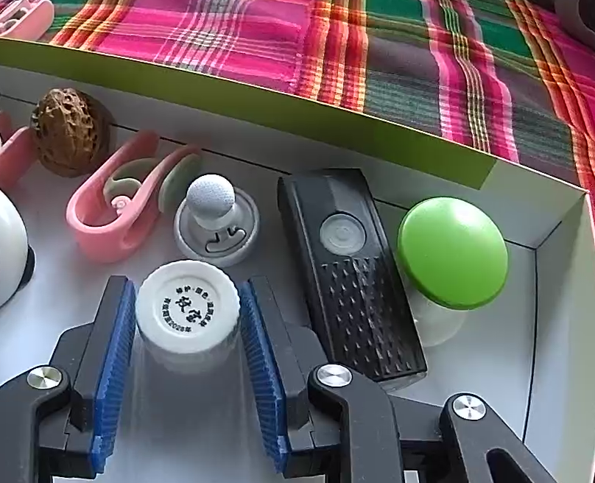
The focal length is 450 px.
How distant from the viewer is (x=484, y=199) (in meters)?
0.142

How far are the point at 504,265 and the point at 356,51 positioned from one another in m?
0.134

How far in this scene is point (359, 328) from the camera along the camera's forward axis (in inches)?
4.34

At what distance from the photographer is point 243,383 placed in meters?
0.121

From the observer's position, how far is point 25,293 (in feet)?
0.400

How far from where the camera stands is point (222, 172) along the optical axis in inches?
6.07

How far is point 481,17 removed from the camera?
255 mm

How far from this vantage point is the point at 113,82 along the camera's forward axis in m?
0.142

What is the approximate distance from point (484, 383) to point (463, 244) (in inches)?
1.86

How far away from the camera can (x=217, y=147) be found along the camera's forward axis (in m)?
0.155

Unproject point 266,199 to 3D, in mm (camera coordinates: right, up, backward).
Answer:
(-10, 14, -151)

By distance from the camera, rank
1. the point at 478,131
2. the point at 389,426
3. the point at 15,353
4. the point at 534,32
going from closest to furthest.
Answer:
1. the point at 389,426
2. the point at 15,353
3. the point at 478,131
4. the point at 534,32

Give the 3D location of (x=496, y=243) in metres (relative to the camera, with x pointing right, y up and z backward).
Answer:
(0.056, -0.002, -0.118)

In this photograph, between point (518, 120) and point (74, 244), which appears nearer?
point (74, 244)

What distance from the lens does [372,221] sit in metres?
0.127

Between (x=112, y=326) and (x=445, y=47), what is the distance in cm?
21.7

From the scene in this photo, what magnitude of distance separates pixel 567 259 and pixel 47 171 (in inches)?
7.22

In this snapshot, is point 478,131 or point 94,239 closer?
point 94,239

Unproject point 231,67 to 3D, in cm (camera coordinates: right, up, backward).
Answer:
(-2.8, 7.7, -18.9)

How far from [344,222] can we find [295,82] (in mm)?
90

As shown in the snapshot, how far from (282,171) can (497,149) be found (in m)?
0.101

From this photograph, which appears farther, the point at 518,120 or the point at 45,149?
the point at 518,120

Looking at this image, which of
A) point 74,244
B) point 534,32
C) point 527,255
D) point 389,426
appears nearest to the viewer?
point 389,426
